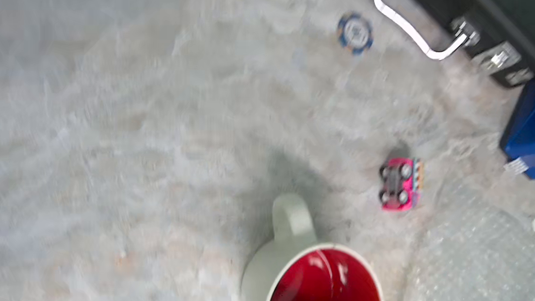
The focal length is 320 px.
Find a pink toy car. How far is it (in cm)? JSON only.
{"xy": [402, 170], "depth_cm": 30.0}
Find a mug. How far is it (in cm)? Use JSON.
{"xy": [312, 291], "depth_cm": 25.4}
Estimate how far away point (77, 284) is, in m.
0.223
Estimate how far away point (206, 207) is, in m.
0.259
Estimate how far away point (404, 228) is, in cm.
31.7
